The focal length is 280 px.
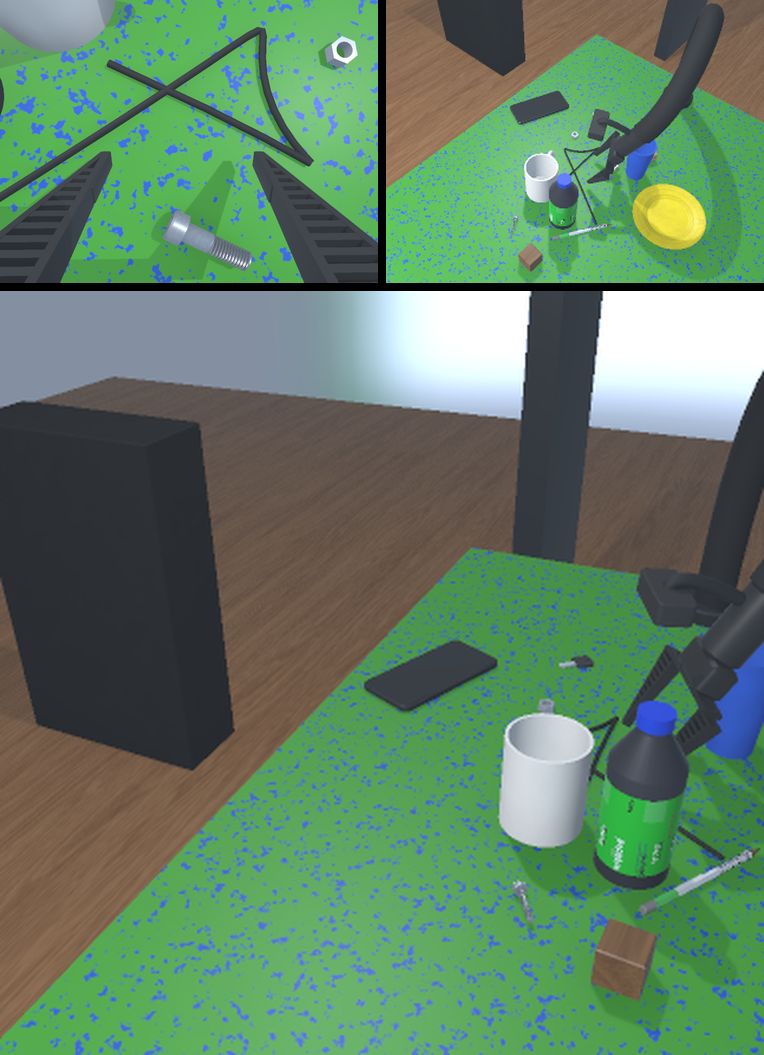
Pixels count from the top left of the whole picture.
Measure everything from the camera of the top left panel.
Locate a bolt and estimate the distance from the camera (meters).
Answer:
(206, 241), 0.159 meters

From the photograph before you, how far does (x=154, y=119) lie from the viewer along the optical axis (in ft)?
0.583

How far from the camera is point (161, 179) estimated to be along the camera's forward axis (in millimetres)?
175

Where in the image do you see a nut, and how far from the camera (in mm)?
(346, 49), 185 mm

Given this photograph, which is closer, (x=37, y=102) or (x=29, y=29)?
(x=29, y=29)

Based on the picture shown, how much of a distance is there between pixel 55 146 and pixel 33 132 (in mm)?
16

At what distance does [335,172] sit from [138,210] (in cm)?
13.0

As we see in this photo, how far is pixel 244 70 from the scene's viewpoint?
18.3 centimetres

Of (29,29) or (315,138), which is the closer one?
(29,29)

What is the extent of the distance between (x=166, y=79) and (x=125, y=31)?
1.62 inches

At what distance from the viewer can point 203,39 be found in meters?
0.183

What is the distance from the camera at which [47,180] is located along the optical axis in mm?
171

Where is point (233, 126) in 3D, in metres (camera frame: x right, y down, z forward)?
(0.029, -0.010, 0.178)

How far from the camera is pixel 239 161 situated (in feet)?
0.587

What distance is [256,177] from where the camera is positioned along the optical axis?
17.9 centimetres

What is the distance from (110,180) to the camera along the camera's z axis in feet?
0.569

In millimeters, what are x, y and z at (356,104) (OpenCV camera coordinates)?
(113, -25, 186)

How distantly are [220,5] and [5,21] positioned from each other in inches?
4.95
